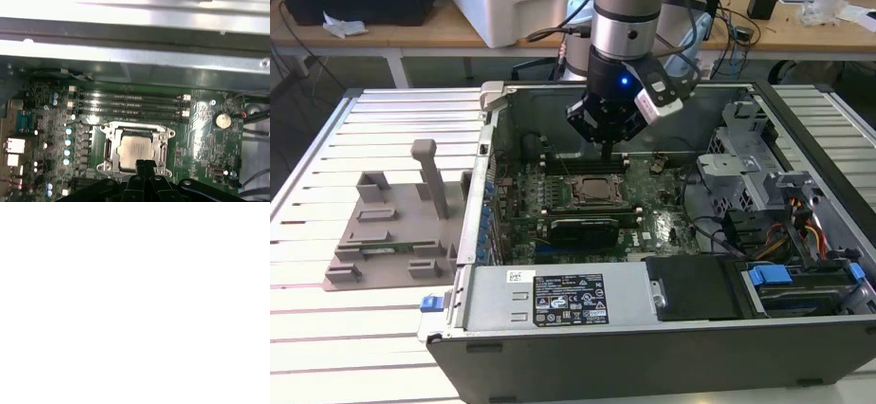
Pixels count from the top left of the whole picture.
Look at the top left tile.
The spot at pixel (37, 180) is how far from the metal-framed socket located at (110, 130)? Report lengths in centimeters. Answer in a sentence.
Between the metal-framed socket located at (110, 130) and the spot at pixel (37, 180), the distance is 12.2 centimeters.
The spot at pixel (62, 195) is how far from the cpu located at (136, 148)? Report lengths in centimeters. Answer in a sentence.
Between the cpu located at (136, 148) and the spot at pixel (62, 195), the distance is 12.4 centimeters.
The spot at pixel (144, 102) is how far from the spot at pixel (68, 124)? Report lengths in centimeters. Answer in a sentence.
Between the spot at pixel (68, 124) and the spot at pixel (144, 102), the distance is 11.1 centimeters.
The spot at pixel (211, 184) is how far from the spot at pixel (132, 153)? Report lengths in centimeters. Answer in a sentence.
Between the spot at pixel (132, 153) and the spot at pixel (211, 184), the distance is 11.8 centimeters.
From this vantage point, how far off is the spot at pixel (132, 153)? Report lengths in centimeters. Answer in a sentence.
The camera is separated from the spot at pixel (132, 153) by 22.4 centimeters.
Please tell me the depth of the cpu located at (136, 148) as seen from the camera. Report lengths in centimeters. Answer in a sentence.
The distance between the lens and the cpu located at (136, 148) is 22.4 centimeters.
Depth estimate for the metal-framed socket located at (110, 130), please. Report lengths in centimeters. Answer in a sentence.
From the viewpoint of this photo, the metal-framed socket located at (110, 130) is 22.8 centimeters away.
